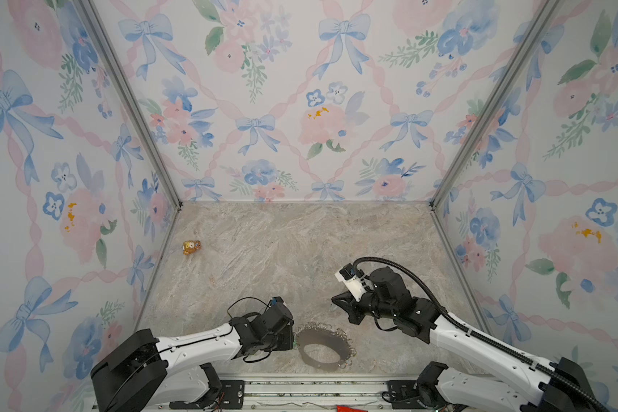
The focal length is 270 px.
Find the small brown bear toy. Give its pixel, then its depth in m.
(188, 247), 1.040 m
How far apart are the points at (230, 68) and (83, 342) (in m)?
0.875
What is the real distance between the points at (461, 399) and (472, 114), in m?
0.894
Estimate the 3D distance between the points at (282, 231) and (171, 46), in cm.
71.5
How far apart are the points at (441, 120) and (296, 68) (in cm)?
54.7
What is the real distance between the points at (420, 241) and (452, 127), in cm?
44.1
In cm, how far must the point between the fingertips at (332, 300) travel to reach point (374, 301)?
14.8
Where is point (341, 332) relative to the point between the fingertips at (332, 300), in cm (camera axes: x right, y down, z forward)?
4.2, 12.6, 8.0
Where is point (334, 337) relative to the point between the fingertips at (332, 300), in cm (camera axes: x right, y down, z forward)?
1.9, 14.0, 7.7
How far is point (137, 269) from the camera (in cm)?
96.1
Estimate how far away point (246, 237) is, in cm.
111.2
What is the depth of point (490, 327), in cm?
93.1
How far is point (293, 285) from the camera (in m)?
0.977
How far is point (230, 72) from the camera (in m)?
0.848
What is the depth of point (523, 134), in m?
0.803
